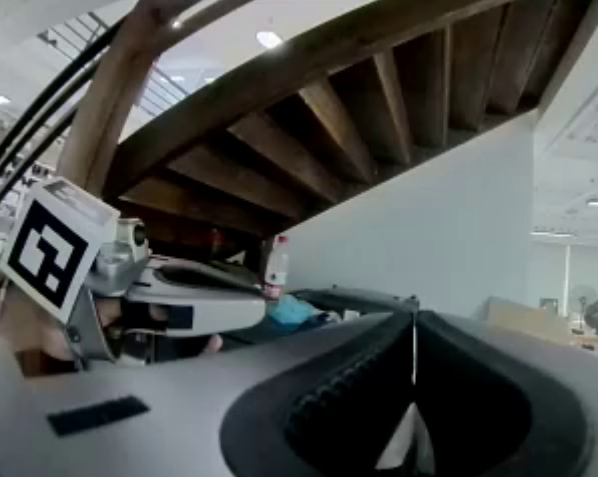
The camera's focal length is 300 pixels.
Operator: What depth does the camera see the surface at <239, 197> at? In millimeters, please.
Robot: 1555 millimeters
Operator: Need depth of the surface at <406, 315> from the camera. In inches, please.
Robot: 4.3 inches
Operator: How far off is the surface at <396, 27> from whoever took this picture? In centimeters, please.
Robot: 74.6 centimeters
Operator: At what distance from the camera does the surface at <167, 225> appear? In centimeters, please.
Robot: 173.9 centimeters
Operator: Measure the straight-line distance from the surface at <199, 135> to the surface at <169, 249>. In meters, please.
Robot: 0.988 meters
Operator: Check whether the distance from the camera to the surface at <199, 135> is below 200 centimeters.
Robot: yes
